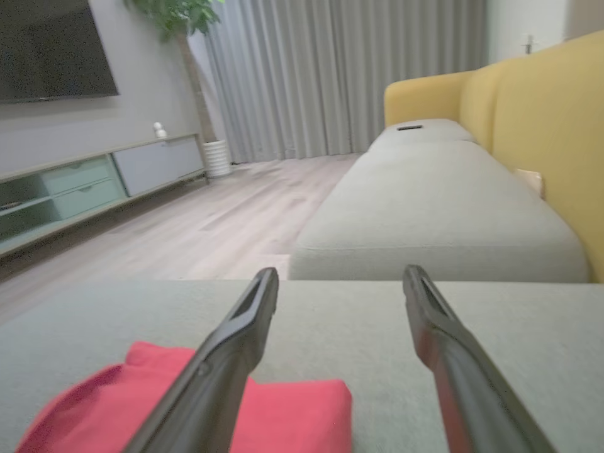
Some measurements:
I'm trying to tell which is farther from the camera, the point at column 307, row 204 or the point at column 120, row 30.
point at column 120, row 30
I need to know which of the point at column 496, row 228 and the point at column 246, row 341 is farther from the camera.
point at column 496, row 228
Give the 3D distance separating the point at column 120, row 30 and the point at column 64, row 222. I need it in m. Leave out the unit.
1.80
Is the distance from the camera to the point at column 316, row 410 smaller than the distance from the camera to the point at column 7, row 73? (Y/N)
Y
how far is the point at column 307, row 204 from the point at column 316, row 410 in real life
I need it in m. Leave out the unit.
1.91
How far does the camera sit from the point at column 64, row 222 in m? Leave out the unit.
1.97
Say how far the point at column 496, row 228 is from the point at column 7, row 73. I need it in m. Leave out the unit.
2.63
